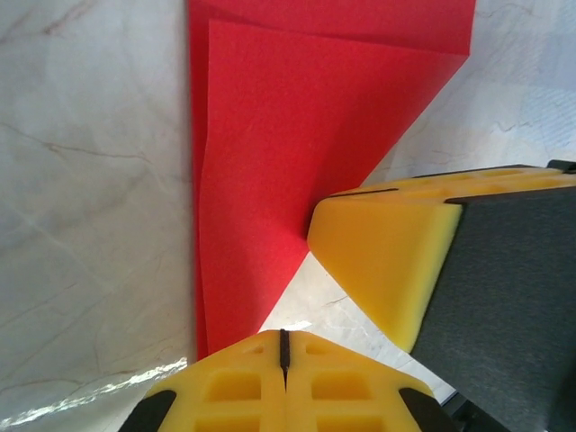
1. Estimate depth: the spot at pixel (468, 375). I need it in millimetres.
approx. 74 millimetres
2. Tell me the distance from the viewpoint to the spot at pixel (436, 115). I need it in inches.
approx. 5.0 inches
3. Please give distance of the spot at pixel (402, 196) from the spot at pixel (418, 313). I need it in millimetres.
approx. 27 millimetres
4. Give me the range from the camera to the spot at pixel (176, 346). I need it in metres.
approx. 0.087 metres
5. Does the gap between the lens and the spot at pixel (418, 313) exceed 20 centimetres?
no
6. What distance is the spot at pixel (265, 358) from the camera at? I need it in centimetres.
approx. 7.4 centimetres
